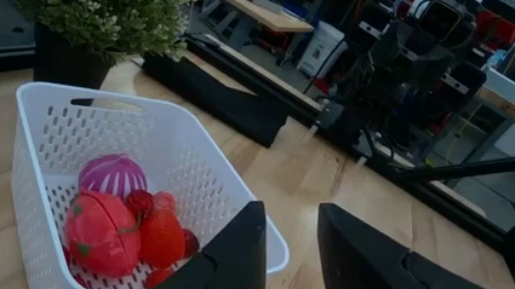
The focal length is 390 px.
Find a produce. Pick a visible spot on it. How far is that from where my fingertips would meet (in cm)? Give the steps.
Where the fingertips would meet: pixel (292, 225), depth ≈ 11.0 cm
Produce: pixel (114, 231), depth ≈ 26.1 cm
Forward = object depth − fingertip depth = 26.1 − 11.0 = 15.1 cm
Right of the fingertips ≈ -10.4 cm
Down from the fingertips ≈ 3.1 cm
Straight-line distance = √(forward² + right² + down²) = √(15.1² + (-10.4)² + 3.1²) = 18.6 cm
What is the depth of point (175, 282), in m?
0.06
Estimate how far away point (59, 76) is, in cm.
40.3
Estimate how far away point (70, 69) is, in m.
0.40
